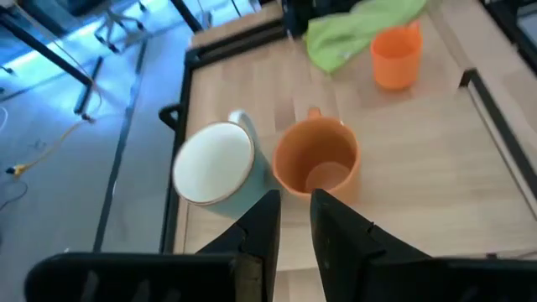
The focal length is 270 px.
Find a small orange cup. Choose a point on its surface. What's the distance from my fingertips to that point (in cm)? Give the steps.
Where the fingertips would meet: at (296, 201), depth ≈ 11.0 cm
Small orange cup: at (396, 45), depth ≈ 50.8 cm
Forward = object depth - fingertip depth = 50.8 - 11.0 = 39.8 cm
Right of the fingertips ≈ 22.6 cm
Down from the fingertips ≈ -22.2 cm
Total distance = √(forward² + right² + down²) = √(39.8² + 22.6² + (-22.2)²) = 50.9 cm
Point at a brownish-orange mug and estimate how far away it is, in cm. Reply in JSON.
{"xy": [315, 159], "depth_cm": 33.6}
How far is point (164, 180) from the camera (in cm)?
176.3
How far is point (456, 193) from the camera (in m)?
0.29
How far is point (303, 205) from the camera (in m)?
0.35
